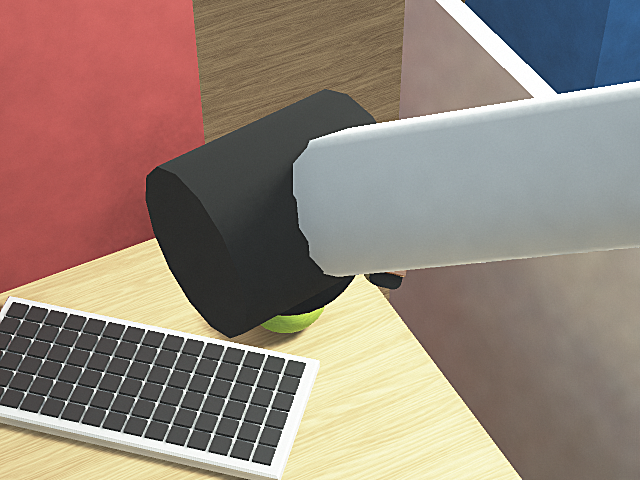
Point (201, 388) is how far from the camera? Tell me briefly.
111.6 cm or so.
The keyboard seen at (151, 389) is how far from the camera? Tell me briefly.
111.5 cm or so.
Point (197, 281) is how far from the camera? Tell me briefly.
46.9 cm or so.
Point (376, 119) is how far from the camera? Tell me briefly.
260.4 cm or so.
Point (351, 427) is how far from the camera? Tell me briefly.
110.7 cm or so.
